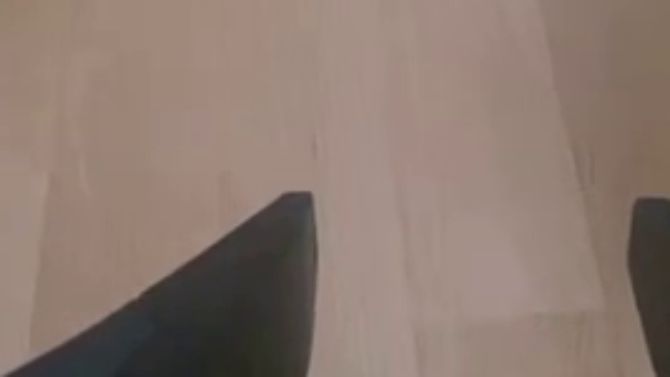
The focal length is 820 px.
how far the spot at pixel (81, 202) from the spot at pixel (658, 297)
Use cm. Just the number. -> 16.5
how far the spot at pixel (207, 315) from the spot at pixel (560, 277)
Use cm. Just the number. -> 14.7
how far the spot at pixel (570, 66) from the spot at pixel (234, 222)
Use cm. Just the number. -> 10.4
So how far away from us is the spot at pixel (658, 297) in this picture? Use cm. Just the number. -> 9.6
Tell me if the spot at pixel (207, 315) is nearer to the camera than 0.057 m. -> No.
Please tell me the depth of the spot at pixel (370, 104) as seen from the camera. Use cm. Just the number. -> 22.8
